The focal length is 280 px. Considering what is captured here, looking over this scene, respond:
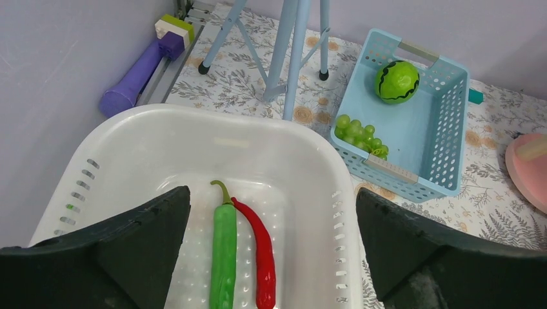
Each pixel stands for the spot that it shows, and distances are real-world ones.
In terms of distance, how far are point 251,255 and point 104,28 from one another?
0.406 metres

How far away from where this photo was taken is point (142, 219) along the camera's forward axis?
3.81 inches

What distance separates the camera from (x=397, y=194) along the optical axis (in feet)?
1.561

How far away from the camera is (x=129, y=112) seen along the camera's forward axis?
300 mm

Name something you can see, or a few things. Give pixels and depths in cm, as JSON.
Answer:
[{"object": "green chilli", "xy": [223, 258], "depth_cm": 35.9}, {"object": "white tub", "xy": [194, 123], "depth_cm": 33.3}, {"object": "red chilli", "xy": [263, 258], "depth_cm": 36.9}]

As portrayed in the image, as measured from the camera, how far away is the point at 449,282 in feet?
0.223

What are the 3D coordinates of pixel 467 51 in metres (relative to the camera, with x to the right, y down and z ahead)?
(0.425, -0.235, 0.604)

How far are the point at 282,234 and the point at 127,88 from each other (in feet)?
1.174

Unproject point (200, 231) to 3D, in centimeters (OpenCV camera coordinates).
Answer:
(-10.6, 10.6, 39.6)

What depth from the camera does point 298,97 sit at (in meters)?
0.540

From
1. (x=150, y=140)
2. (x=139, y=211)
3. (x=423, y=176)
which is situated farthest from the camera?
(x=423, y=176)

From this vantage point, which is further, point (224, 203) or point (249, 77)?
point (249, 77)

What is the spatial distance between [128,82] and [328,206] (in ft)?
1.331

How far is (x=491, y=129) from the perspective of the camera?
588mm

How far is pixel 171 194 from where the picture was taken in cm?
12.7

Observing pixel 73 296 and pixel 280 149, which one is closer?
pixel 73 296

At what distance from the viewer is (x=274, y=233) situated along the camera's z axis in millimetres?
411

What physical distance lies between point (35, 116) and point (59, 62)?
7.6 centimetres
